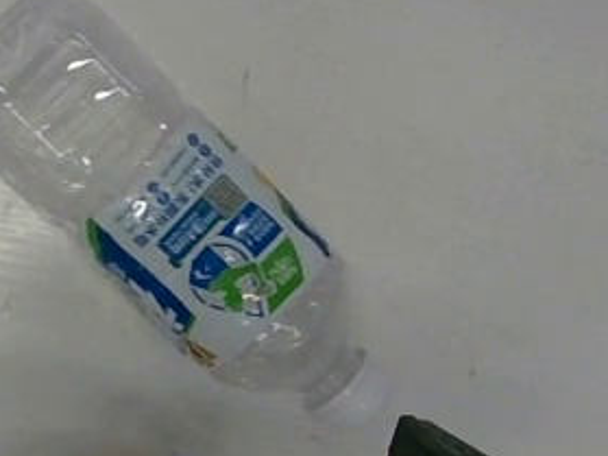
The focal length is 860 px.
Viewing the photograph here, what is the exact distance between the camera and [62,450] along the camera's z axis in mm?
334

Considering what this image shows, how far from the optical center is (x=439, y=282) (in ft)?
1.267

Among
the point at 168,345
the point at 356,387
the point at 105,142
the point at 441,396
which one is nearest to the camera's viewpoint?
the point at 105,142

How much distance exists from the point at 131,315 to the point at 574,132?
21.5cm

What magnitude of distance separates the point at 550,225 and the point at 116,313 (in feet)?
0.649

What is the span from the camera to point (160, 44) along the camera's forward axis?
35.6cm

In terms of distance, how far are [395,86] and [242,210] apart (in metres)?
0.119

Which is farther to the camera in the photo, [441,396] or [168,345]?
[441,396]

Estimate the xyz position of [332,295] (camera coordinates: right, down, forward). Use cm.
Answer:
(1.0, 2.4, 30.9)

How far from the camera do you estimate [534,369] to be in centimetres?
39.8

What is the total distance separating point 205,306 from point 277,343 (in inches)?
1.15

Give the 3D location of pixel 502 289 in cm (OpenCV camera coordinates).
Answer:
(8.7, 2.8, 39.5)

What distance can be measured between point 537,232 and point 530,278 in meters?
0.021

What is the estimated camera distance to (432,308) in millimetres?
385

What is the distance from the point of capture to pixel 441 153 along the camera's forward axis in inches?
15.33

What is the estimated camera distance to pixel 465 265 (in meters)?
0.390

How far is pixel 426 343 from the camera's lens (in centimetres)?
38.3

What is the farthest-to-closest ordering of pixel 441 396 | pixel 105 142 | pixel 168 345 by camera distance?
pixel 441 396 → pixel 168 345 → pixel 105 142

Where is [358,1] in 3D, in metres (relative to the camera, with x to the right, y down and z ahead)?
(0.022, -0.095, 0.382)

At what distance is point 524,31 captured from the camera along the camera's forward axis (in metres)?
0.404

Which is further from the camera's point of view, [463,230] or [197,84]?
[463,230]

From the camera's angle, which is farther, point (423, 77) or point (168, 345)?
point (423, 77)

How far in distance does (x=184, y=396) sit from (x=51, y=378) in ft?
0.182
